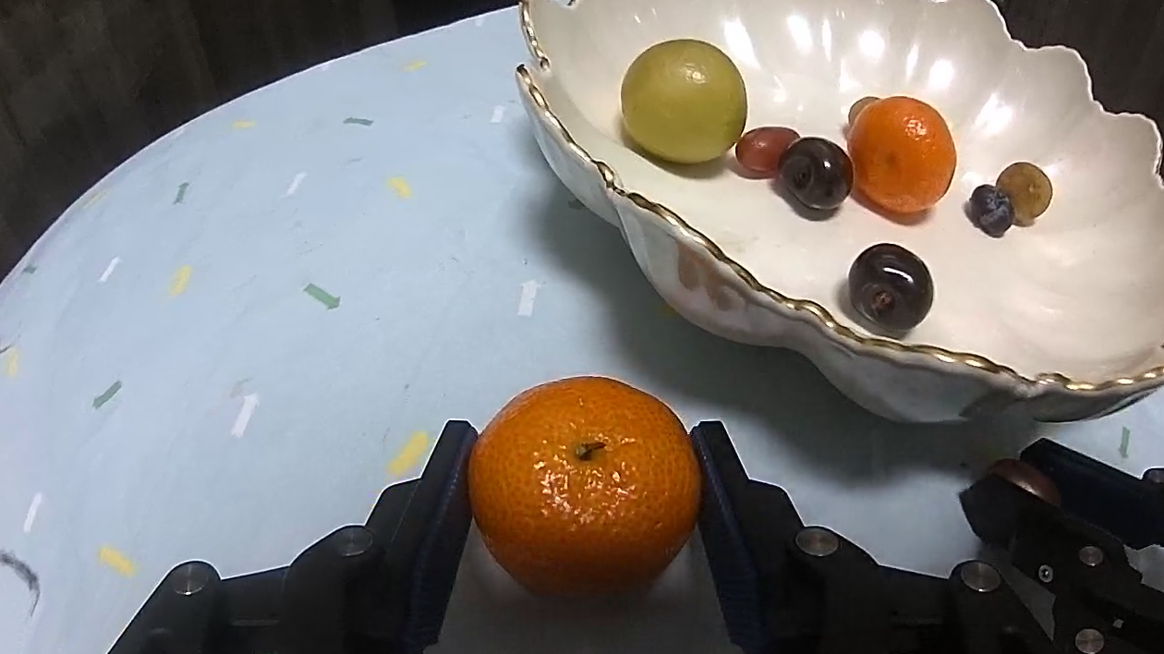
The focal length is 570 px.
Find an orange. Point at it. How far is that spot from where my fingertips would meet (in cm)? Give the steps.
Where the fingertips would meet: pixel (576, 438), depth: about 13.1 cm
Orange: pixel (581, 480), depth: about 9.1 cm
Forward = object depth - fingertip depth = 9.1 - 13.1 = -4.0 cm
Right of the fingertips: about 0.1 cm
Down from the fingertips: about -0.3 cm
Straight-line distance = sqrt(forward^2 + right^2 + down^2) = sqrt((-4.0)^2 + 0.1^2 + (-0.3)^2) = 4.0 cm
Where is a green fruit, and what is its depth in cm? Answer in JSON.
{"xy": [684, 102], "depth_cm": 18.6}
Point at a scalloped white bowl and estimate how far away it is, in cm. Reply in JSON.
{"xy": [1059, 318], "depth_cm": 15.6}
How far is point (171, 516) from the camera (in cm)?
12.2
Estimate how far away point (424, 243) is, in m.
0.197
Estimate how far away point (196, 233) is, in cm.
20.0
